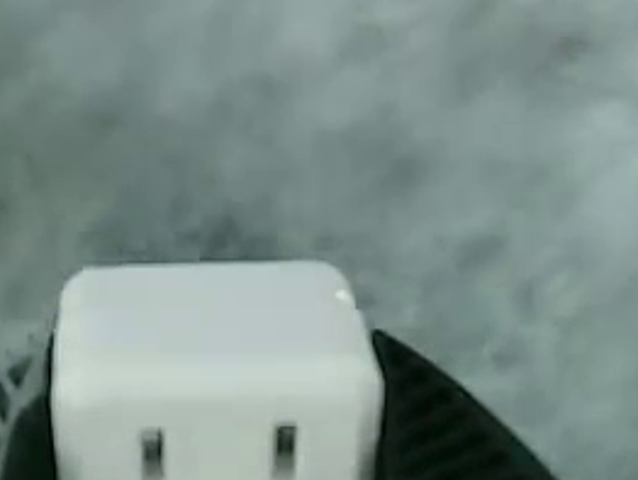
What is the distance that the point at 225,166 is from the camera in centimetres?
13.2

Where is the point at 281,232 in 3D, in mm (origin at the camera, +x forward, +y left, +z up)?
(141, 5, 1)

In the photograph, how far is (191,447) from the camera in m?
0.106

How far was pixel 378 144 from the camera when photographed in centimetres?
13.5

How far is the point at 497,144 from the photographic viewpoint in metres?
0.140

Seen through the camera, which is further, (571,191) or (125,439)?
(571,191)

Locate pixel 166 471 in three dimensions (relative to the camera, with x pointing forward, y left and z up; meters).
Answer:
(0.107, 0.015, -0.022)

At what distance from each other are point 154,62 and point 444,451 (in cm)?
5.2

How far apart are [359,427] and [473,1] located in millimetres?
51

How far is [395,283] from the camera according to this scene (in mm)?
149

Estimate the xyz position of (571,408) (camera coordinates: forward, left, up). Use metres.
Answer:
(0.169, -0.036, -0.024)

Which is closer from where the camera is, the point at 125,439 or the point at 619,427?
the point at 125,439

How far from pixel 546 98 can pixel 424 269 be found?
27 millimetres

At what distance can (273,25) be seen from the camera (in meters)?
0.123

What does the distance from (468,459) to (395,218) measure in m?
0.044

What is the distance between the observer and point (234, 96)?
127mm

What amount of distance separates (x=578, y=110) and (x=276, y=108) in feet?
0.124

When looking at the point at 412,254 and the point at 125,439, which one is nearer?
the point at 125,439

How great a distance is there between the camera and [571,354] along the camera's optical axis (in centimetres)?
16.3

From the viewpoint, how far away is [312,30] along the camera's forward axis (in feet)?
0.408
